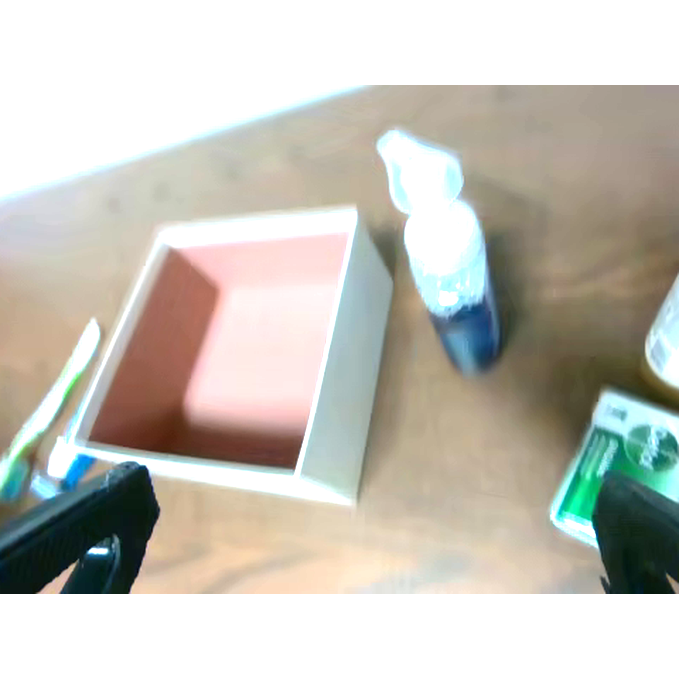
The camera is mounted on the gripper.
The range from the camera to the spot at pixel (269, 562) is 33.4cm.
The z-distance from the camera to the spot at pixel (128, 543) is 8.9cm.
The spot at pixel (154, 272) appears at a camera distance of 39.5cm.
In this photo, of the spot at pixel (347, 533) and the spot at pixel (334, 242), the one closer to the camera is the spot at pixel (347, 533).
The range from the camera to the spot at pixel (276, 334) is 41.8cm.
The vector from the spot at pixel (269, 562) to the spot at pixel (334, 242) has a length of 24.6cm.
